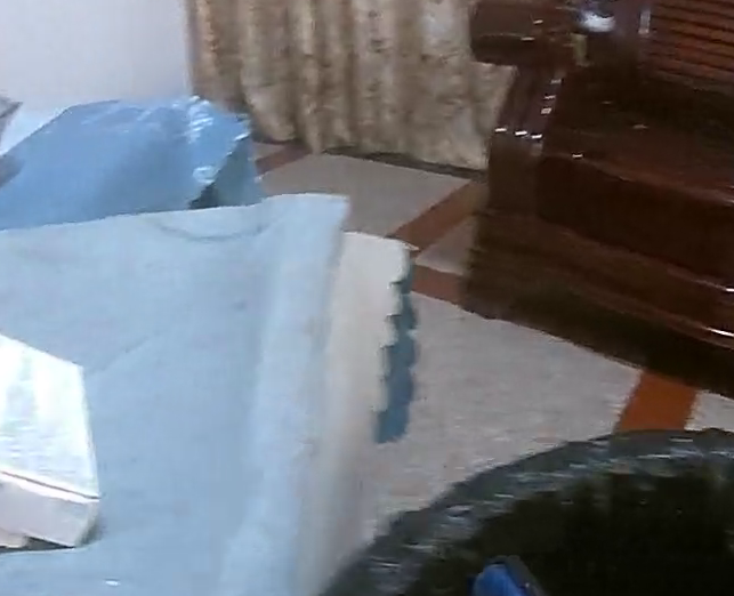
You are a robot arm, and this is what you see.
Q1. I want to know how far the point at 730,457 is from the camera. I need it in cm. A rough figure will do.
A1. 27 centimetres

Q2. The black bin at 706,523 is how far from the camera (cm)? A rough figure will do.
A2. 28 centimetres

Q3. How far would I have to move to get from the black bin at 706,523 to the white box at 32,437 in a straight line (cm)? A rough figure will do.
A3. 30 centimetres

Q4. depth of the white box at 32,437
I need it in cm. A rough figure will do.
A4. 27 centimetres

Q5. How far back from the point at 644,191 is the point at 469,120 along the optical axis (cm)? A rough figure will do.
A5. 105 centimetres

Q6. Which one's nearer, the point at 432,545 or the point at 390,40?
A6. The point at 432,545

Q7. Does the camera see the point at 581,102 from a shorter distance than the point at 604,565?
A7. Nope

